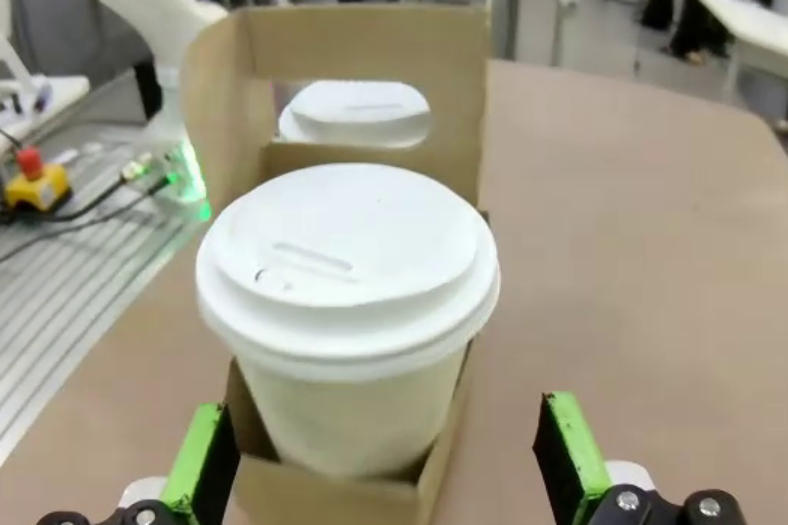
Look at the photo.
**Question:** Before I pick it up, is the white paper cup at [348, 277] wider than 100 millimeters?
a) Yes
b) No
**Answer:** b

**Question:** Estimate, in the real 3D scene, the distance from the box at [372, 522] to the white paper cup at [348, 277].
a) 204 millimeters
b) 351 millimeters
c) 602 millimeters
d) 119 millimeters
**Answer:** d

